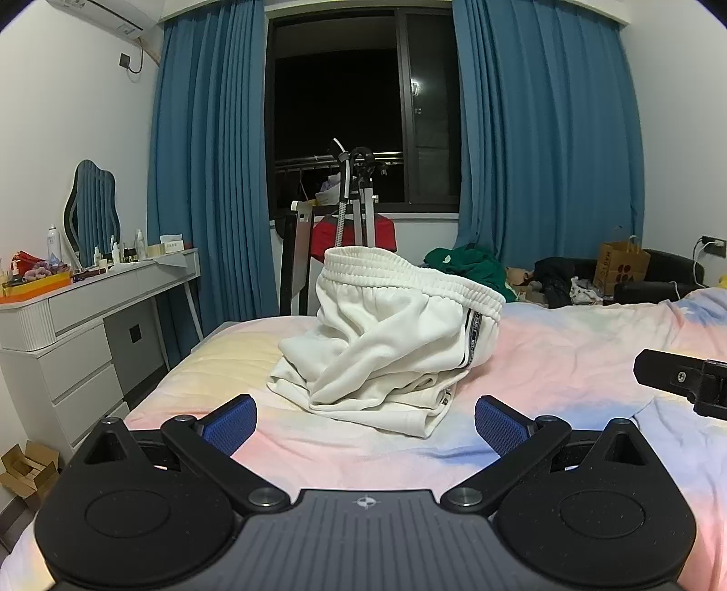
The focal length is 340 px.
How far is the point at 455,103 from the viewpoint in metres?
1.759

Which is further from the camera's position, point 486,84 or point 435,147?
point 435,147

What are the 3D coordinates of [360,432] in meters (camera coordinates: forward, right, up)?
(0.403, -0.012, -0.140)

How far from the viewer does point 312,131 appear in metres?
1.956

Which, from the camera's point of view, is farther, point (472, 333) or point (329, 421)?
point (472, 333)

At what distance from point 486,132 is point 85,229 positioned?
7.246 ft

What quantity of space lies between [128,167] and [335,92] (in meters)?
1.394

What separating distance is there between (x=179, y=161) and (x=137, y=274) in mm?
921

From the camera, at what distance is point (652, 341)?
58.7cm

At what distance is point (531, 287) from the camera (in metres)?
1.495

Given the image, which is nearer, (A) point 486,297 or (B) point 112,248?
(A) point 486,297

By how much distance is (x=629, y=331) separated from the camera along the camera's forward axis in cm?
63.9

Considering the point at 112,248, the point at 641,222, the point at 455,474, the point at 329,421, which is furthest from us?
the point at 641,222

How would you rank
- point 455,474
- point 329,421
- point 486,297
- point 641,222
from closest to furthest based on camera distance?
point 455,474, point 329,421, point 486,297, point 641,222

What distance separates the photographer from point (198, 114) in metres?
1.633

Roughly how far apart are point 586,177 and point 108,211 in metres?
2.817

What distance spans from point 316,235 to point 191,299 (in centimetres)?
93.1

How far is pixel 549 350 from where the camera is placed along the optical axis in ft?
1.895

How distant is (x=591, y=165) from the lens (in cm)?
165.5

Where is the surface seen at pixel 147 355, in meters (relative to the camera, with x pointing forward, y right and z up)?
(1.837, -1.425, -0.234)

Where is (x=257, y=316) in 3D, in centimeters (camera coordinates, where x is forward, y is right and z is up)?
(196.8, -67.3, 1.3)

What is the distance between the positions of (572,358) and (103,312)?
4.969ft

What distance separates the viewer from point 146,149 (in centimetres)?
165.7
